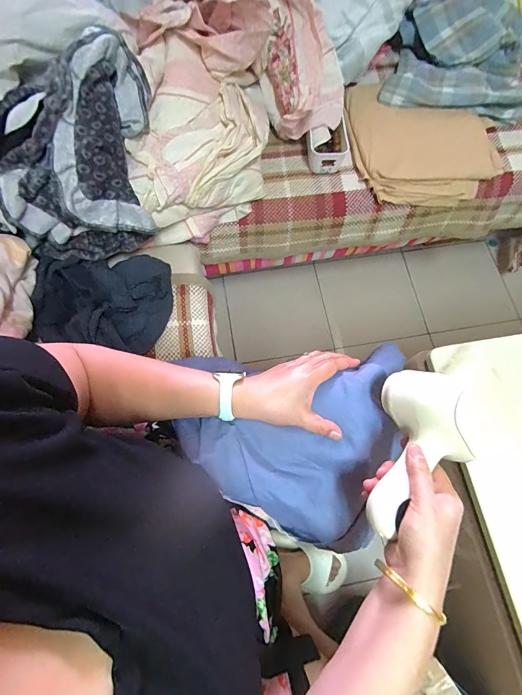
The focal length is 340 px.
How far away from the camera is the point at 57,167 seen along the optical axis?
537 millimetres

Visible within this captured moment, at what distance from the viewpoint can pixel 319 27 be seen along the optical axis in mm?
678

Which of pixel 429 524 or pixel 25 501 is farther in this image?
pixel 429 524

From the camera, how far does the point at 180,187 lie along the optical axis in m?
0.619

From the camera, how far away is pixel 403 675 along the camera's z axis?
0.903 feet

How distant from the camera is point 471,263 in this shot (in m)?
1.184

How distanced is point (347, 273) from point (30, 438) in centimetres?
101.7

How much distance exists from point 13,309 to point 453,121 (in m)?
0.976

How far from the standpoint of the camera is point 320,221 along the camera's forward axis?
0.784 metres

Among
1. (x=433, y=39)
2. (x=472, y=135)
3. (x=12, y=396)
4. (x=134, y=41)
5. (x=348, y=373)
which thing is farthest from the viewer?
(x=433, y=39)

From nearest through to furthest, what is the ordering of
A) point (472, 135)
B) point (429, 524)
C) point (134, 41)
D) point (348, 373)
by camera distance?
point (429, 524) → point (348, 373) → point (134, 41) → point (472, 135)

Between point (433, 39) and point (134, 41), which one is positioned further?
point (433, 39)

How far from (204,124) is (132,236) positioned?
25.4 centimetres

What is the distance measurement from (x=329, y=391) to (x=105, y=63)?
0.582 meters

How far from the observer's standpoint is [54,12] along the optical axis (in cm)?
50.1

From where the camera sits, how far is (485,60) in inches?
32.51

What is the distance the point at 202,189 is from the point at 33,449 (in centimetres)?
54.9

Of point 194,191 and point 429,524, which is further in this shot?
point 194,191

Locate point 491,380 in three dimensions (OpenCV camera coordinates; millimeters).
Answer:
(381, 54, 565)

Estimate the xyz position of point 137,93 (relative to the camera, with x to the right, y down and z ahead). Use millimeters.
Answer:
(-205, -422, 569)

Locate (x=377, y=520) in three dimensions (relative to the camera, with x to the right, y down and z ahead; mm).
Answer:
(118, 176, 349)

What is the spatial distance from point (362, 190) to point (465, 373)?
460mm

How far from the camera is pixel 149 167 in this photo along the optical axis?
606 millimetres
